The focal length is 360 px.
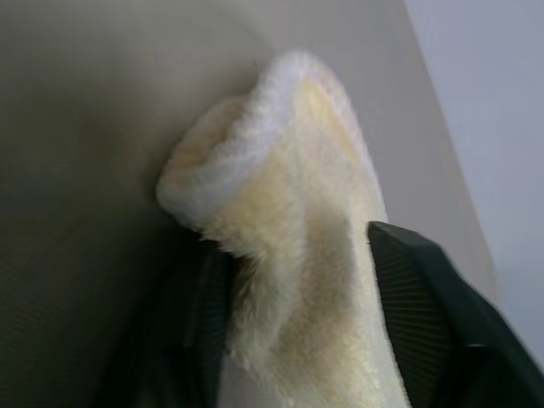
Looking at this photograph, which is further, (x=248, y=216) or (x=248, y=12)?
(x=248, y=12)

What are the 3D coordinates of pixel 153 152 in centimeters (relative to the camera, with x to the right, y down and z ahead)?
(-2.8, -1.2, 8.4)

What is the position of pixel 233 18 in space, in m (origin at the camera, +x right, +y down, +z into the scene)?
(-0.014, -0.069, 0.131)

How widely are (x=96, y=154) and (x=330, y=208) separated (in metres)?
0.068

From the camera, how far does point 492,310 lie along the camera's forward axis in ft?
0.222

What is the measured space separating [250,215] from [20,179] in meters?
0.045

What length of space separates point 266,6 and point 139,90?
9.8 centimetres

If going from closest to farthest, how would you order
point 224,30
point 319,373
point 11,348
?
point 11,348 < point 319,373 < point 224,30

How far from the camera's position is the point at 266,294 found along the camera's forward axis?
3.07 inches

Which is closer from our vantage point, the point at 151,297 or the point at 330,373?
the point at 151,297

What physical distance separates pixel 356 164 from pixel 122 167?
0.100 metres

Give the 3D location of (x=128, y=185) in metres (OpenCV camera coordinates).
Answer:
(-0.032, -0.004, 0.079)

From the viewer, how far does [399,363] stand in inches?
3.11

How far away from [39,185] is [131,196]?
18 mm

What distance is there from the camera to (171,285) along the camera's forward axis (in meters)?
0.071

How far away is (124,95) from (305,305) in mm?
70

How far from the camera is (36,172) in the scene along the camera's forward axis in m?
0.068

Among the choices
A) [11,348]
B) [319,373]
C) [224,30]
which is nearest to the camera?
[11,348]

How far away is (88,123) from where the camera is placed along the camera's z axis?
3.01 inches

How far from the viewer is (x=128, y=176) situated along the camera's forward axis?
0.260ft

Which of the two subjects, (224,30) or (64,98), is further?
(224,30)

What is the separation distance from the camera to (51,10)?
75 millimetres

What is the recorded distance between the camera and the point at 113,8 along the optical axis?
8.7cm
